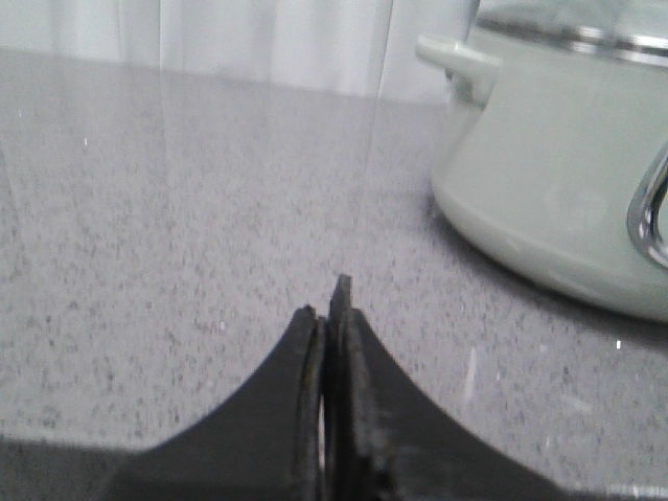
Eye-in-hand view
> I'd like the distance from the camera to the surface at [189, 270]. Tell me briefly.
The camera is separated from the surface at [189, 270] by 0.286 m.
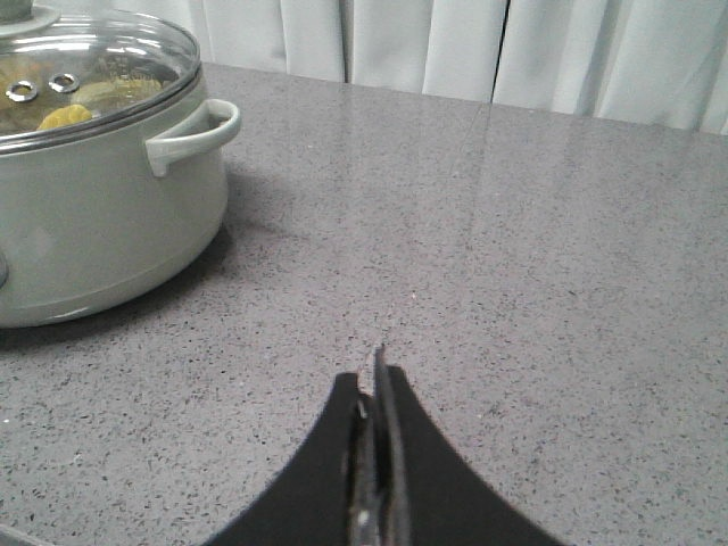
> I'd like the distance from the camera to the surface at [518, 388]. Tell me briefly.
The camera is separated from the surface at [518, 388] by 0.346 m.
